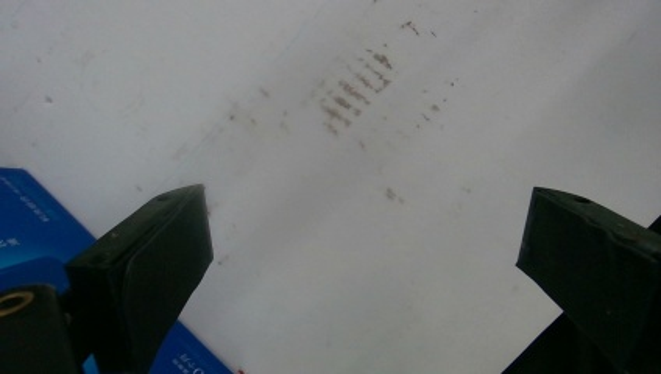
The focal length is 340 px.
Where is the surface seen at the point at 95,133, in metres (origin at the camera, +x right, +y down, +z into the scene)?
(-0.188, -0.043, 0.268)

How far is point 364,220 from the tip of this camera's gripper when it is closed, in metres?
0.153

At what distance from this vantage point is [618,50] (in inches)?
10.14

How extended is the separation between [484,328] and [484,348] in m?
0.016

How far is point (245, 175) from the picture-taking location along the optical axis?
0.873 ft

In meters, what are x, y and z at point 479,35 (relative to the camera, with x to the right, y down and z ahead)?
(0.115, -0.118, 0.260)

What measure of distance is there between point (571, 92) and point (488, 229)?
0.405 ft

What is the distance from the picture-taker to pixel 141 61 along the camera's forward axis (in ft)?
0.874

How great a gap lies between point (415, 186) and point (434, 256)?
57 millimetres

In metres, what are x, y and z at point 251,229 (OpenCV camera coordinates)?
(-0.062, 0.033, 0.267)

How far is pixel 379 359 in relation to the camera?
0.267m

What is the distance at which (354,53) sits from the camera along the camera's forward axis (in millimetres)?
262

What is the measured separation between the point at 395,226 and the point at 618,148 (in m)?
0.182

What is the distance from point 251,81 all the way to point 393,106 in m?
0.112

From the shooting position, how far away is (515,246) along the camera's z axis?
0.263 meters

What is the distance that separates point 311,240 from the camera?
266mm

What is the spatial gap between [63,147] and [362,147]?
0.239m

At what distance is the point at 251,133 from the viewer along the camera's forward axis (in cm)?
26.5

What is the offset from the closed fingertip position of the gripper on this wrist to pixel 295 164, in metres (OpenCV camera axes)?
(-0.037, -0.025, 0.151)

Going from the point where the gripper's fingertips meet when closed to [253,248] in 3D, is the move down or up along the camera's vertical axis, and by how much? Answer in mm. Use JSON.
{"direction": "down", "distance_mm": 41}

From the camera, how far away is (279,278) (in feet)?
0.876

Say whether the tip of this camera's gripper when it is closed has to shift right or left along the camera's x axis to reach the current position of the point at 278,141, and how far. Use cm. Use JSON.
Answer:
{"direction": "left", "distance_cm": 5.1}
